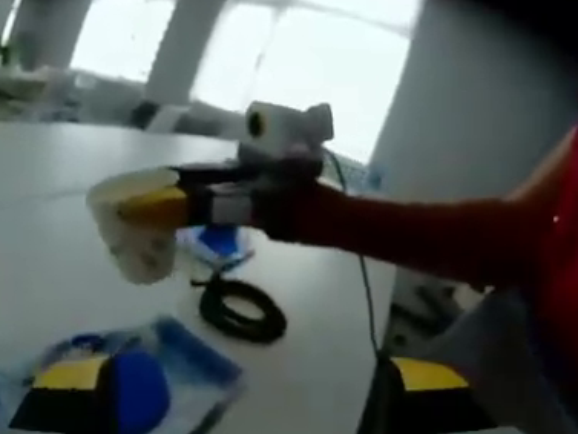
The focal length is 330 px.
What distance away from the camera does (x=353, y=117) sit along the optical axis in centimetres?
241.3

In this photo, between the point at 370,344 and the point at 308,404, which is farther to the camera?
the point at 370,344

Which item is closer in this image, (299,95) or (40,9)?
(299,95)

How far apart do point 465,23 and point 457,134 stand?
930 mm

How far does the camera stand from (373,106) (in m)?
2.347

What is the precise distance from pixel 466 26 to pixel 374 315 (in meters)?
2.536

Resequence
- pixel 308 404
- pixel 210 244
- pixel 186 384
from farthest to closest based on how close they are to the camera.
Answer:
pixel 210 244
pixel 308 404
pixel 186 384

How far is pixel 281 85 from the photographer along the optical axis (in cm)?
258.5

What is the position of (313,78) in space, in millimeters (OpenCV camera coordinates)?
(222, -1118, 2482)

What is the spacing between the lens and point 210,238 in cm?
50.2

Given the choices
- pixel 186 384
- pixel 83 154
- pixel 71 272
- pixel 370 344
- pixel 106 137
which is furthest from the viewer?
pixel 106 137

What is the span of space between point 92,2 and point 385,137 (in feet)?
13.682

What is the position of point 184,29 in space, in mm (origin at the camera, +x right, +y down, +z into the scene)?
(-984, -1892, 2755)

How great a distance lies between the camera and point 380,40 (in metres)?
2.236

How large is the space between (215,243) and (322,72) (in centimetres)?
232.6

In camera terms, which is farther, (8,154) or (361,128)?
(361,128)

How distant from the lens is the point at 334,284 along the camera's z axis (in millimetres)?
586

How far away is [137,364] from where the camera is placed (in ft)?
0.753

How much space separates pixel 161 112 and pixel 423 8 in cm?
217.2

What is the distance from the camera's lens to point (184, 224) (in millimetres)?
226

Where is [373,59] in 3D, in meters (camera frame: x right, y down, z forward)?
(0.689, -1.227, 2.282)

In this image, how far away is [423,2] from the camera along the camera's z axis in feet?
6.700

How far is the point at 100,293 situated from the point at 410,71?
2510 millimetres
